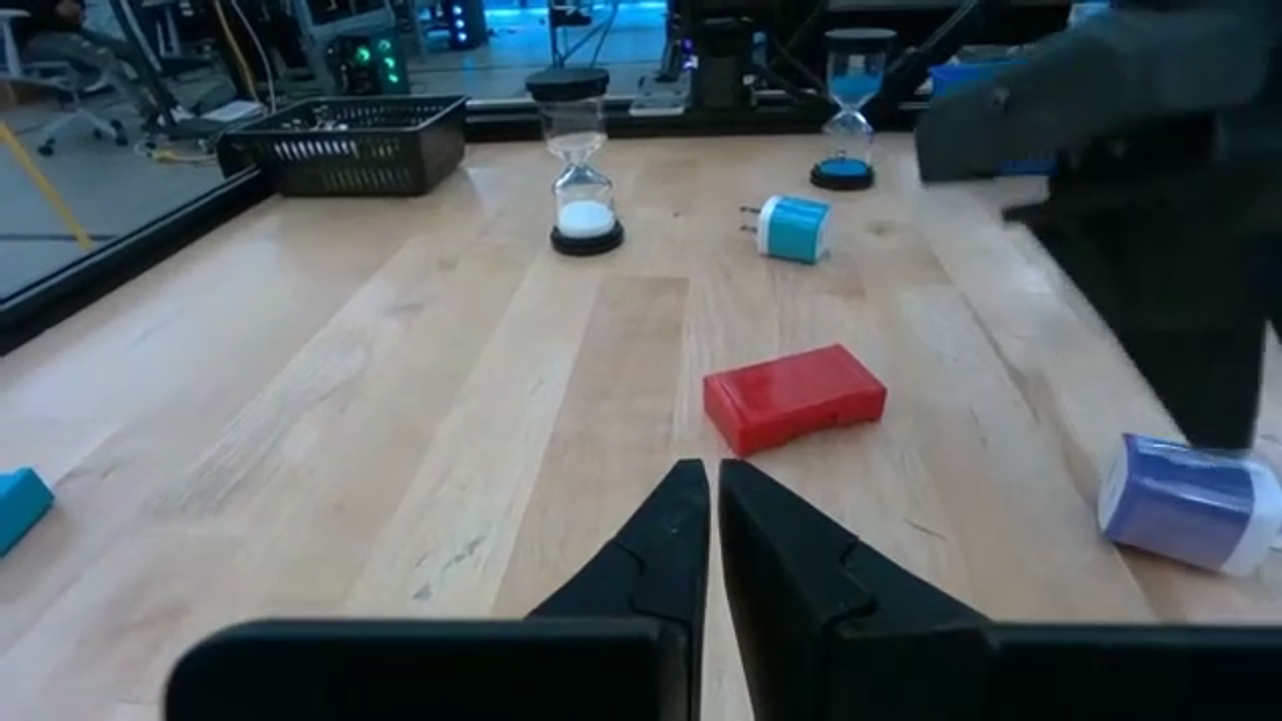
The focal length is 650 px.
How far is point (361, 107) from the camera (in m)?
0.57
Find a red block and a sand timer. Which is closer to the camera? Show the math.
Red block: pixel (790, 397), depth ~ 24.2 cm
Sand timer: pixel (567, 89), depth ~ 34.5 cm
Compare the depths: 24.2 < 34.5
Closer to the camera: red block
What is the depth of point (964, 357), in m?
0.28
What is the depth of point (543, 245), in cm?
40.9
